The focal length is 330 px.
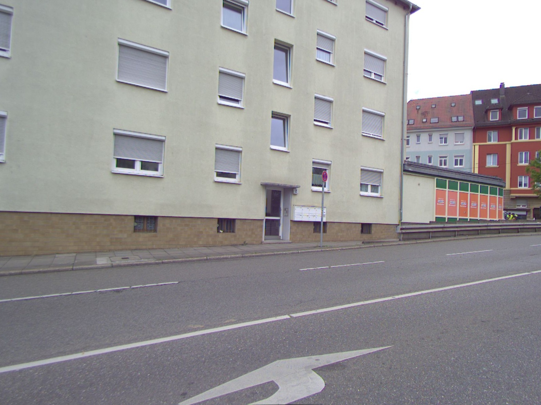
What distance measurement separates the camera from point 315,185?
15.3 m

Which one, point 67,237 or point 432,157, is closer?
point 67,237

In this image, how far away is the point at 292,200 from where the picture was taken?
1456cm

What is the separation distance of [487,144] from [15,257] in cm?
5590

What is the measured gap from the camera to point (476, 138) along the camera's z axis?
48734 mm

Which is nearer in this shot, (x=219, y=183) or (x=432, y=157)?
(x=219, y=183)

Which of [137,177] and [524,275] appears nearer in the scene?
[524,275]

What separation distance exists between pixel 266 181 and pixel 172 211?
376cm

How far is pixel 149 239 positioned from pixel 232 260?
12.2 ft

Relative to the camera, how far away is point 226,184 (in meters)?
13.1

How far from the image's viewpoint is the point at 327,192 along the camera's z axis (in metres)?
15.5

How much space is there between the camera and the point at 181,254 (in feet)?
33.9

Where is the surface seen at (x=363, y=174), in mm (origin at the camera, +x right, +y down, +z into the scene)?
(4768, -1364, 16804)

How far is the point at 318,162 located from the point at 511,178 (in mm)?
44381

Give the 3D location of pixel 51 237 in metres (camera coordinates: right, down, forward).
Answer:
(-6.60, 1.02, 10.47)

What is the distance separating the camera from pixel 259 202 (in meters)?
13.8

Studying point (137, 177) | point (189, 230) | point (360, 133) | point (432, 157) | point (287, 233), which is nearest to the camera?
point (137, 177)

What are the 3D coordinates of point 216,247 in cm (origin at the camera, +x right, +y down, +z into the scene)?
(-193, 156, 1203)

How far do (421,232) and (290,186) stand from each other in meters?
7.13

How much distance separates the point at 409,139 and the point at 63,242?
52263mm

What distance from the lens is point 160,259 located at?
9789 mm

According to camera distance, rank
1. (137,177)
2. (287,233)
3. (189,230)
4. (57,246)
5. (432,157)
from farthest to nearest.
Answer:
1. (432,157)
2. (287,233)
3. (189,230)
4. (137,177)
5. (57,246)

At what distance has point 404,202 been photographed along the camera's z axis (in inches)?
713
